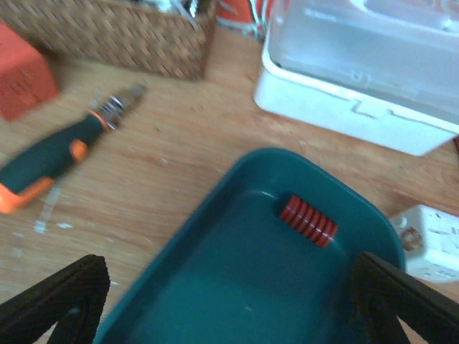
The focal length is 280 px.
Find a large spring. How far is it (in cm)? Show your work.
Pixel: (308, 220)
Edge pixels: (285, 204), (332, 239)
Size in the image = sqrt((332 - 285)^2 + (239 - 204)^2) = 59 px
Real size ≈ 5.4 cm
Depth = focal length * real size / size in the image = 280 * 5.4 / 59 = 25.6 cm
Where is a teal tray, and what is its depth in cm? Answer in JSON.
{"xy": [215, 287], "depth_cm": 24.4}
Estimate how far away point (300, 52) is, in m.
0.285
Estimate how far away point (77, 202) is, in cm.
25.7
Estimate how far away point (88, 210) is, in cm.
25.6
